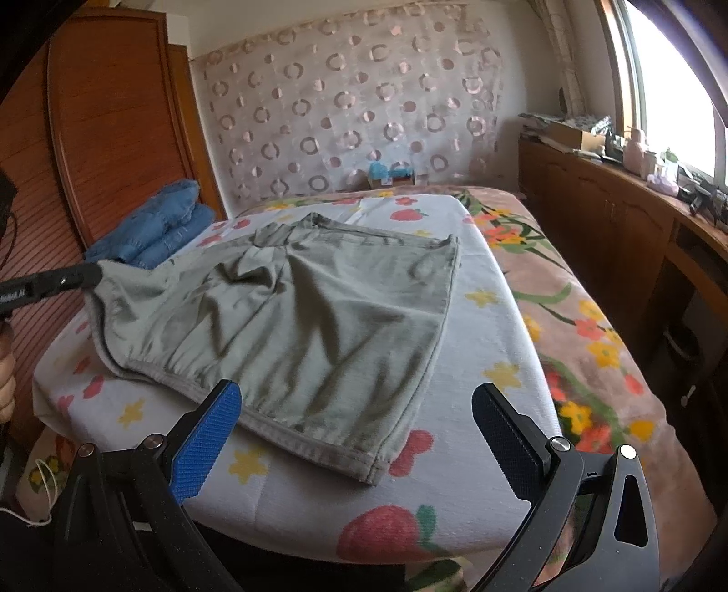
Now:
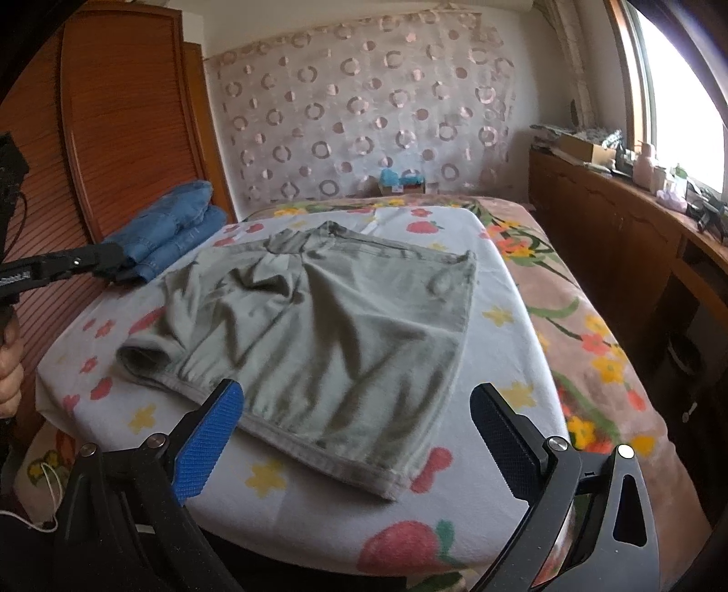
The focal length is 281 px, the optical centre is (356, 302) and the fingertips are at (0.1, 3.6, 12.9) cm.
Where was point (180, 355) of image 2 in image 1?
[167, 349]
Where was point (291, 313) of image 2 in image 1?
[273, 303]
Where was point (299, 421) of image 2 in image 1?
[278, 407]
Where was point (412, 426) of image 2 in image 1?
[389, 408]
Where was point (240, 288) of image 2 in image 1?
[225, 282]
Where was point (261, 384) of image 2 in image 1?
[243, 372]
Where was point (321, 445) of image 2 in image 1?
[300, 429]
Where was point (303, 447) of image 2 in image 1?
[282, 432]
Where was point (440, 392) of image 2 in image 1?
[419, 373]
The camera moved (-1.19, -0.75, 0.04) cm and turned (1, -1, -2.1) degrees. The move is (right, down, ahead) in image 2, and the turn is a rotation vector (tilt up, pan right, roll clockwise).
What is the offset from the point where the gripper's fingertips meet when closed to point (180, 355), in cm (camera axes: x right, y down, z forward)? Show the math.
In image 1: (167, 349)
Lens distortion: too large to triangulate
Depth by eye ≈ 21.5 cm
Right of the camera ≈ -16.0 cm
Down from the camera ≈ 4.8 cm
Offset = (right, down, depth) − fingertips = (-16.0, 4.8, 21.5) − (0.1, 3.6, 12.9) = (-16.1, 1.2, 8.6) cm
Would the fingertips close on that exact spot? no
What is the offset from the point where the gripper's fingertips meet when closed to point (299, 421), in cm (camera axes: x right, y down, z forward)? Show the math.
In image 1: (278, 407)
Lens distortion: too large to triangulate
Depth by eye ≈ 15.4 cm
Right of the camera ≈ -3.4 cm
Down from the camera ≈ 7.1 cm
Offset = (right, down, depth) − fingertips = (-3.4, 7.1, 15.4) − (0.1, 3.6, 12.9) = (-3.5, 3.5, 2.5) cm
Would the fingertips close on that exact spot? no
